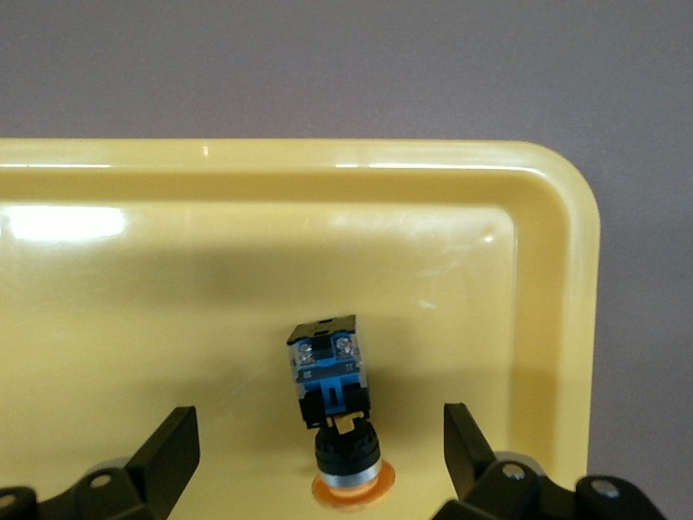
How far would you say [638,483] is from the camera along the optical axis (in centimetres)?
20.3

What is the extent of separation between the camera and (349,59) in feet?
0.636

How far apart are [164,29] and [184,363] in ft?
0.524

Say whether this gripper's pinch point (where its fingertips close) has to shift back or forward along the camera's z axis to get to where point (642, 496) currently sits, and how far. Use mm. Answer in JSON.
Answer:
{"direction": "back", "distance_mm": 70}

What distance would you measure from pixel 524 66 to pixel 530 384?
0.479ft

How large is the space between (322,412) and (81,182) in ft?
0.479

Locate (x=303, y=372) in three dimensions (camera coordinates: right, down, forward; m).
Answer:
(-0.018, 0.044, 0.169)

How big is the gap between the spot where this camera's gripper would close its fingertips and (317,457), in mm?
27

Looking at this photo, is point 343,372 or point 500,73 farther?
point 500,73

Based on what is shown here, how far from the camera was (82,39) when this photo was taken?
0.646ft

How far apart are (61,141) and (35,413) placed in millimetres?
137

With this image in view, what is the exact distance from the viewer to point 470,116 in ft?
0.637

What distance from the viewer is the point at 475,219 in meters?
0.197

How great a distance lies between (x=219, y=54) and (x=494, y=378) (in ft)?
0.664

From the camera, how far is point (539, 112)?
193mm

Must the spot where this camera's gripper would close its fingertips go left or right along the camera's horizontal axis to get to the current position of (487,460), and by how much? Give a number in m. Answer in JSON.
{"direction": "right", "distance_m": 0.049}

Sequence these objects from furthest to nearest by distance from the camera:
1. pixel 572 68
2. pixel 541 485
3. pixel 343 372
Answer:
pixel 572 68 > pixel 343 372 > pixel 541 485

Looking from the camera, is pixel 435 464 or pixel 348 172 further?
pixel 435 464

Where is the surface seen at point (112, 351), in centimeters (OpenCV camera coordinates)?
(-11.8, 4.5, 20.6)

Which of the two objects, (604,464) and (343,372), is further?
(604,464)

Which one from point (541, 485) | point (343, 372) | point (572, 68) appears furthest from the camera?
point (572, 68)

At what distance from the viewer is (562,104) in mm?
192

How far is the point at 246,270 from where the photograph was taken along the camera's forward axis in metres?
0.202

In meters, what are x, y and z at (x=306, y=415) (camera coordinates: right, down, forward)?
(-0.017, 0.063, 0.170)

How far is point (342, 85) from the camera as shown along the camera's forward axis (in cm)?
19.5

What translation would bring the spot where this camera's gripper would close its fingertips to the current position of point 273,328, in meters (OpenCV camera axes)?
(-0.026, -0.027, 0.040)

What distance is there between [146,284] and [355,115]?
129mm
